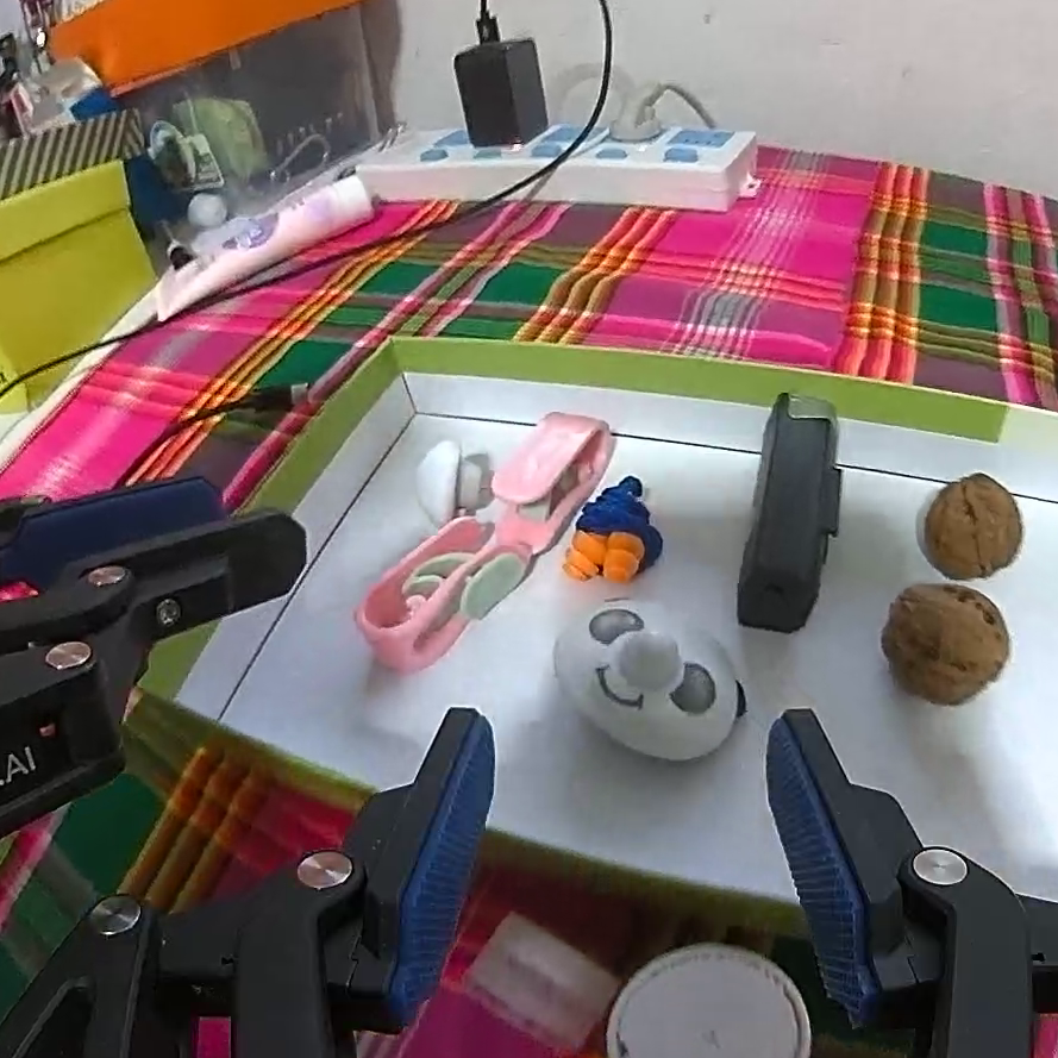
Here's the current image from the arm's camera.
1. If this photo were flipped vertically, which side would the white disc be on, right or left?
A. right
B. left
A
2. Would nudging the camera leftward bring the white disc closer to the middle of the view?
A. no
B. yes
A
